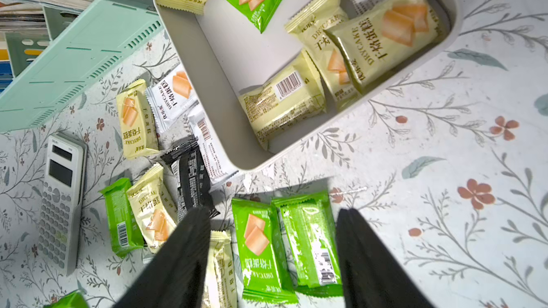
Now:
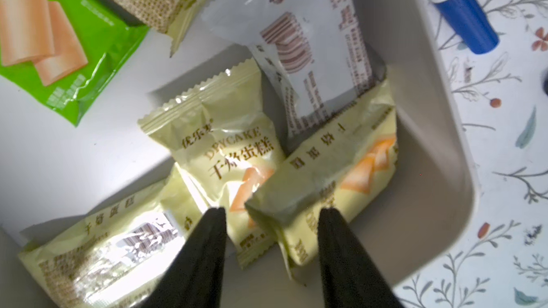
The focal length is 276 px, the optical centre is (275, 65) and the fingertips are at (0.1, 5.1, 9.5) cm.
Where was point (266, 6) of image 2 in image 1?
out of view
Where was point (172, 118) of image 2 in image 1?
[298, 23]
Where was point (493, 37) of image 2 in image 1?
out of view
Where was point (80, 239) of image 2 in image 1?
[260, 89]
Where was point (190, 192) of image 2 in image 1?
[308, 65]
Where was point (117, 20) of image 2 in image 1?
out of view
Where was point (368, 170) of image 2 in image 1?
[408, 29]
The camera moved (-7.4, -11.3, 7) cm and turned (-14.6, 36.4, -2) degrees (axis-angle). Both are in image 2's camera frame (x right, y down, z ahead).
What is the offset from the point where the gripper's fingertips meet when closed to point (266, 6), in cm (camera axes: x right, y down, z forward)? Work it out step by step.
In image 1: out of view, so can't triangulate
Depth by eye ≈ 9.3 cm
Right of the camera ≈ -0.3 cm
Down from the camera ≈ -1.8 cm
From the fingertips = (right, down, depth) - fingertips = (-0.3, -1.8, 9.3) - (0.1, 5.1, 9.5) = (-0.4, -6.9, -0.2) cm
Between the fingers? no
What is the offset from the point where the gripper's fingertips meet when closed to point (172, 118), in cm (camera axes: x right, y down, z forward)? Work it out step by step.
In image 1: (298, 23)
Lens distortion: small
Corrected for the turn = (298, 23) rotated by (14.6, -36.4, 2) degrees = (101, -74)
Parallax in y = -74 - 118 = -192 px
Pixels from centre = -74 - 65 = -139 px
Depth = (focal length · move down - pixels from centre · move ahead) / parallax = (276 · (-11.3) - (-139) · 7) / (-192) = (-3118.8 - (-973)) / (-192) = -2145.8 / (-192) = 11.2 cm
Right of the camera ≈ -4.2 cm
Down from the camera ≈ 2.0 cm
From the fingertips = (right, down, depth) - fingertips = (-4.2, 2.0, 11.2) - (0.1, 5.1, 9.5) = (-4.3, -3.1, 1.7) cm
Between the fingers? no
